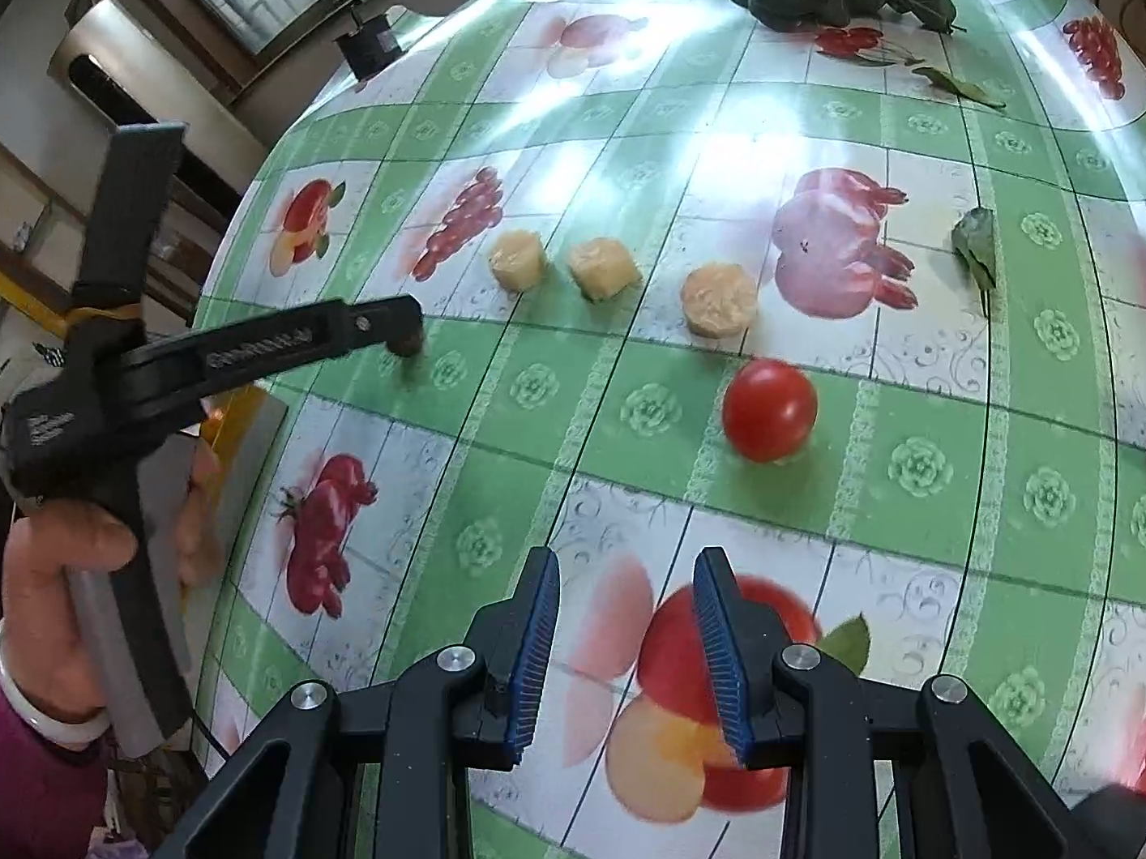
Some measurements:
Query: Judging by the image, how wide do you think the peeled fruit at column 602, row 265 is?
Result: That'd be about 2.5 cm.
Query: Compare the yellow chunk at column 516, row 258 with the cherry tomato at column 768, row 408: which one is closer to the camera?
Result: The cherry tomato is in front.
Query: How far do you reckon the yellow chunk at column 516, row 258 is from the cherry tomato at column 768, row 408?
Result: That's roughly 13.5 cm.
